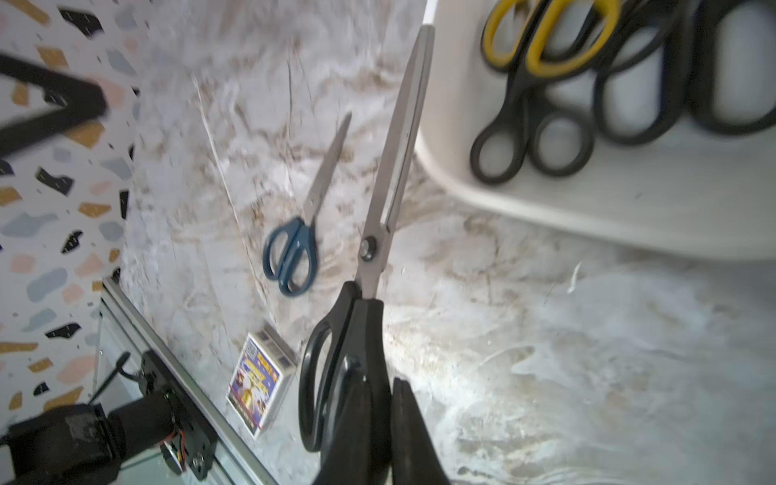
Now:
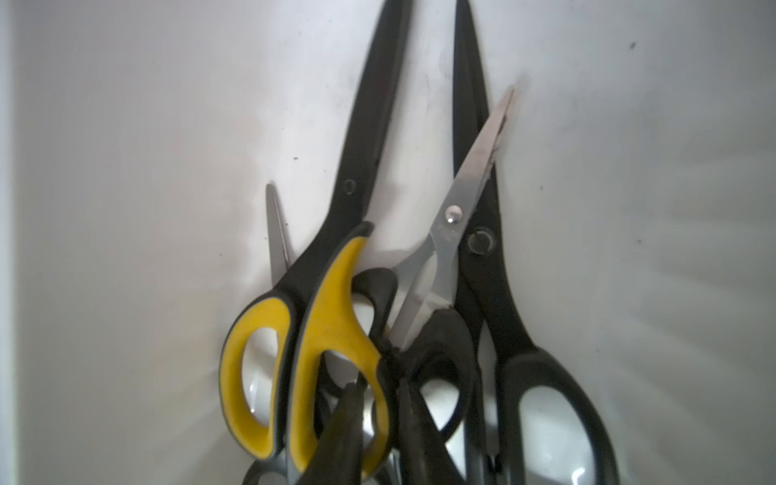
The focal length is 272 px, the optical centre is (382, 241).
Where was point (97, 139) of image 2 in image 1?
out of view
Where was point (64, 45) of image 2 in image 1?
out of view
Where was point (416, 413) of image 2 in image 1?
on the gripper
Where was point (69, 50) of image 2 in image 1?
out of view
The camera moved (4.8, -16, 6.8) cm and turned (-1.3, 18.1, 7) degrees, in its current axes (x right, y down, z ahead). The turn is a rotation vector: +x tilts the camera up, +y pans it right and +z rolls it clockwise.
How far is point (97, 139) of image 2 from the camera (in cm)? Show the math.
Same point in image 1: out of view, so can't triangulate
Depth ≈ 13.0 cm
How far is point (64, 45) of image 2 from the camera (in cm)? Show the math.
Same point in image 1: out of view, so can't triangulate
Depth ≈ 12.9 cm
